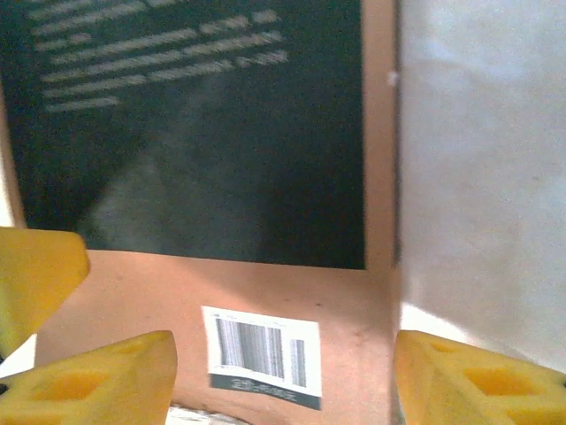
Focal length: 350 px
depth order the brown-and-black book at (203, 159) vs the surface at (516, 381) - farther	the brown-and-black book at (203, 159)
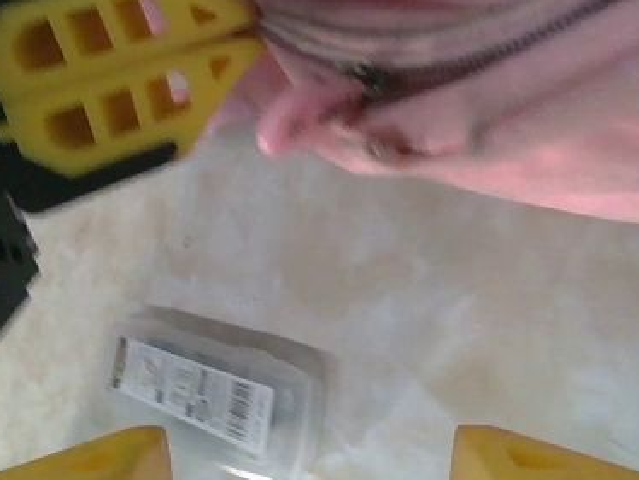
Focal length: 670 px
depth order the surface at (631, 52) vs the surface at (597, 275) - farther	the surface at (597, 275)
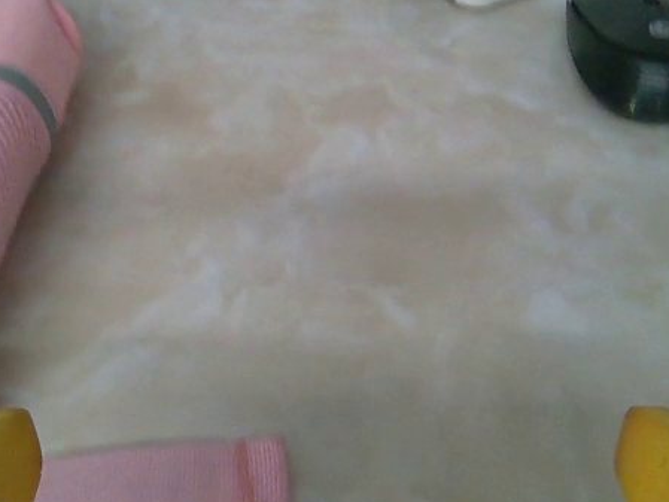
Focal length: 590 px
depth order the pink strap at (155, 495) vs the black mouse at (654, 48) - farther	the black mouse
